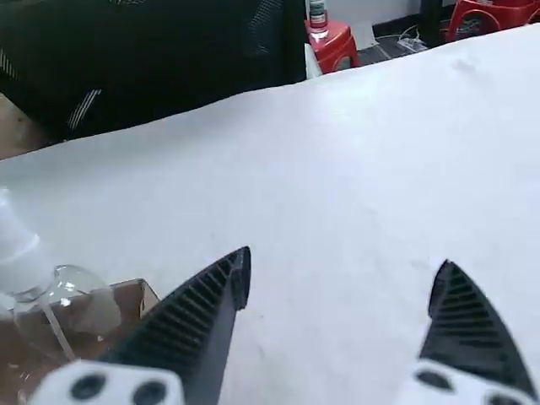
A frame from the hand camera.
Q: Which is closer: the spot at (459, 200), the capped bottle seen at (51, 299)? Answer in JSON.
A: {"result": "capped bottle seen at (51, 299)"}
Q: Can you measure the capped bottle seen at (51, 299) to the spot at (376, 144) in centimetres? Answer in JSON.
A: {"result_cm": 29.1}
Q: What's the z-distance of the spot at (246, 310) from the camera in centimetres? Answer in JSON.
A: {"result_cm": 26.1}
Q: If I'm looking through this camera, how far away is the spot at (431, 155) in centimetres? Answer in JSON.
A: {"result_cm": 34.0}
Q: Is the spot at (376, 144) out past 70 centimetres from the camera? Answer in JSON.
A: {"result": false}
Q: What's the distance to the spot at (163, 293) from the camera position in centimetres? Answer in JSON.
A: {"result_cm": 28.3}
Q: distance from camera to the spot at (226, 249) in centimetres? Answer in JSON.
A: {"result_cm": 30.3}
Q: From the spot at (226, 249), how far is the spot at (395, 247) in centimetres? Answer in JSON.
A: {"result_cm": 12.9}
